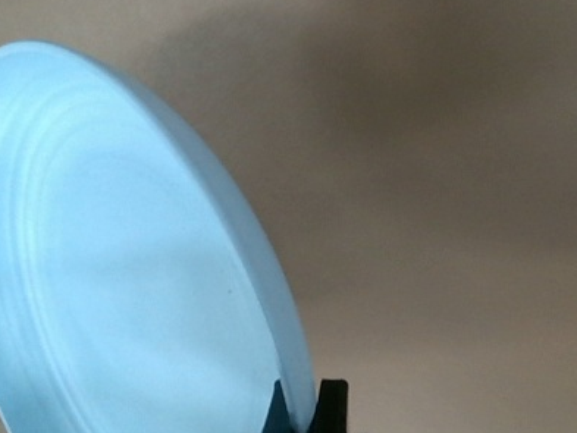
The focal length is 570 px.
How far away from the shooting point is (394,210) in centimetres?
37.1

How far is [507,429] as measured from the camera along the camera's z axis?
42.6 centimetres

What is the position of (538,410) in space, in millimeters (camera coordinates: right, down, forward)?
(185, 144, 406)

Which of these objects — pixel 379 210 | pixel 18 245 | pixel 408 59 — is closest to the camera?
pixel 18 245

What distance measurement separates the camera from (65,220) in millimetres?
226

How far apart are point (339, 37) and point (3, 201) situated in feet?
0.640

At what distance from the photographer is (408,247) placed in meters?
0.380

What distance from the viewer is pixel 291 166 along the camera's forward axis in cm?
38.4

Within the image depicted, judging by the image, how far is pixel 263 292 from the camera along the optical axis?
0.135 metres

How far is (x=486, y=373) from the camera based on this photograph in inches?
16.03

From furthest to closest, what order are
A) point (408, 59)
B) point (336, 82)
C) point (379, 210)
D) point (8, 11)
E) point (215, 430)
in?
point (8, 11) → point (379, 210) → point (336, 82) → point (408, 59) → point (215, 430)

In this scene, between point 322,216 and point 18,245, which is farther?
point 322,216

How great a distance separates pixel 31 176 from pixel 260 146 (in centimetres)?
18.5

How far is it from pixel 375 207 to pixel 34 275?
8.25 inches

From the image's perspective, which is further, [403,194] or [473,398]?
[473,398]

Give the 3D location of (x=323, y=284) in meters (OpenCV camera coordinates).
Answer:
(0.027, 0.050, 0.425)

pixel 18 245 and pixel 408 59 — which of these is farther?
pixel 408 59

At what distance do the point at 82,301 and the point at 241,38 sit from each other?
0.191m

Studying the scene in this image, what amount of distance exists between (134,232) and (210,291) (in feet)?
0.119

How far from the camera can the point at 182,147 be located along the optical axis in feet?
0.465

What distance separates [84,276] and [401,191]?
0.666ft

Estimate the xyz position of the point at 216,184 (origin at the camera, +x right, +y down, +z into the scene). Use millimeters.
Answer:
(-17, -8, 142)

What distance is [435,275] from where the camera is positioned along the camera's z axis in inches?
15.10
